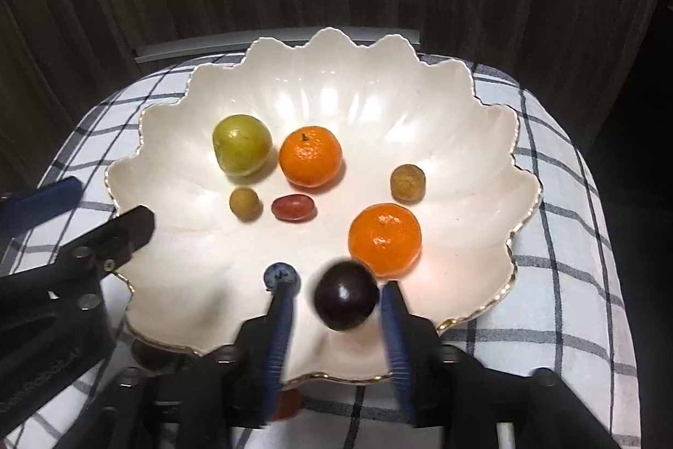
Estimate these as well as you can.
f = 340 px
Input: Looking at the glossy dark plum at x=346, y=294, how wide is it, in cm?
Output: 2.4 cm
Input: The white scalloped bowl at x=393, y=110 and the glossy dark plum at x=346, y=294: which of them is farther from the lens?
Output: the white scalloped bowl
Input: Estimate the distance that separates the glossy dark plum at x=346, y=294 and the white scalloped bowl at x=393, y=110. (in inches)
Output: 8.0 in
